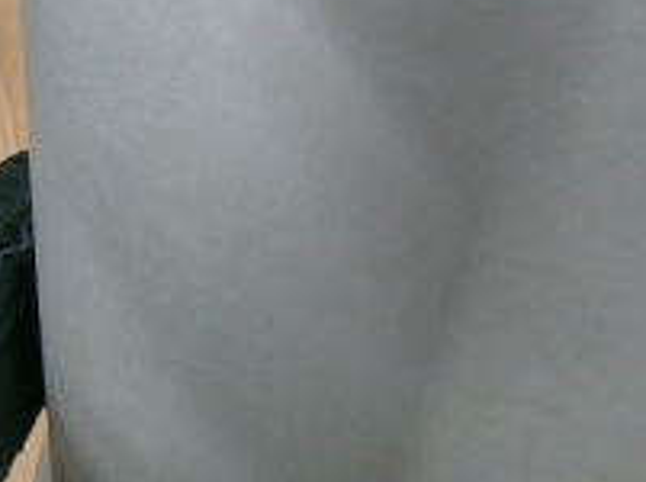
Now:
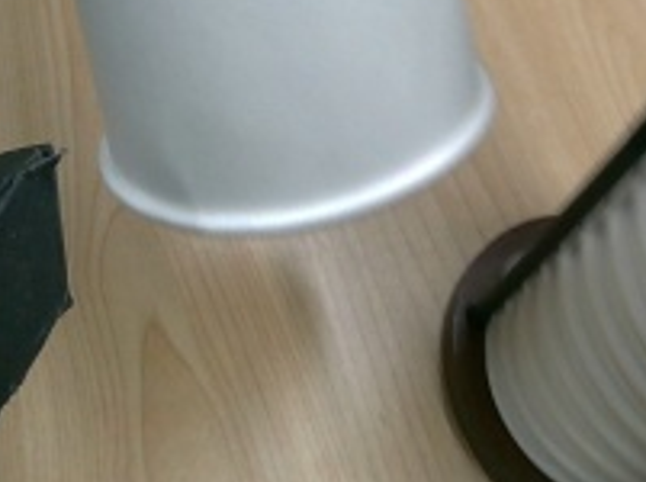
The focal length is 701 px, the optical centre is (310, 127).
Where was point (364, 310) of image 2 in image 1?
hidden
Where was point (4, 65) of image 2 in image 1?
out of view
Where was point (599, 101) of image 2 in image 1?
hidden
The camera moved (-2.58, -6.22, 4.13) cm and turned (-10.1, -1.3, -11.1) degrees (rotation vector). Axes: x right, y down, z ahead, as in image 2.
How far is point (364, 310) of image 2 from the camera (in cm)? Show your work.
Same point in image 1: hidden, so can't triangulate
Estimated depth ≈ 23.0 cm
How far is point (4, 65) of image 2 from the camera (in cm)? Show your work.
Same point in image 1: out of view, so can't triangulate
Estimated depth ≈ 25.9 cm
